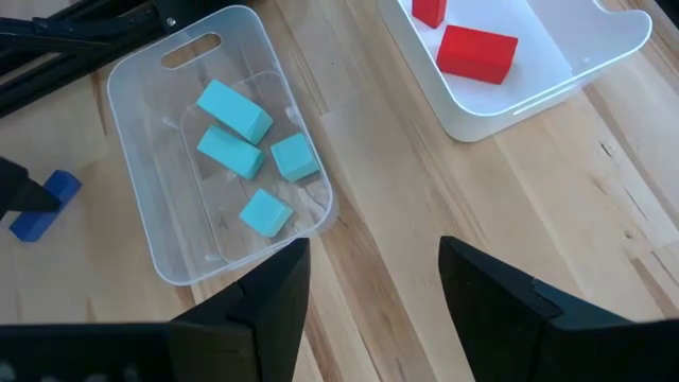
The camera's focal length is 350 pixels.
[request] How wide should I open the fingers to get around the teal cube at (234, 110)?
(a) 2.9 cm
(b) 9.2 cm
(c) 5.2 cm
[reply] (a)
[request] What is the length of the teal cube at (234, 110) at its widest or tallest, whichever is longer?
(a) 3.3 cm
(b) 6.9 cm
(c) 14.5 cm
[reply] (b)
[request] Determine the length of the red bar block at (477, 52).
(a) 12.1 cm
(b) 6.1 cm
[reply] (b)
[request] Compute the norm of the vector from the red bar block at (477, 52) to the white bin at (576, 37).
(a) 2.5 cm
(b) 8.3 cm
(c) 1.3 cm
(d) 4.5 cm
[reply] (b)
